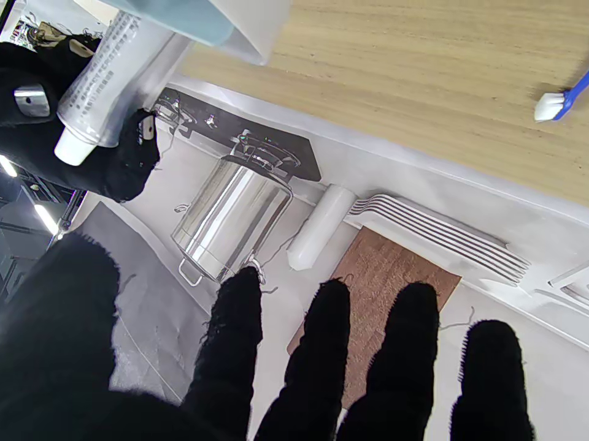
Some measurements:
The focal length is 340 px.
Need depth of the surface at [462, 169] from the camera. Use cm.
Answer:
Its depth is about 49.4 centimeters.
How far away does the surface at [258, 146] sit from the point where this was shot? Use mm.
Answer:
733 millimeters, roughly.
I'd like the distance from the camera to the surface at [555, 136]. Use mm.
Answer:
Approximately 309 millimeters.
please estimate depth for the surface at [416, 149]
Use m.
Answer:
Depth: 0.531 meters.
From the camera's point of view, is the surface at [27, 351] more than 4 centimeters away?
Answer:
yes
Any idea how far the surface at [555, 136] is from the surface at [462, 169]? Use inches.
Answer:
Straight line: 7.3 inches.
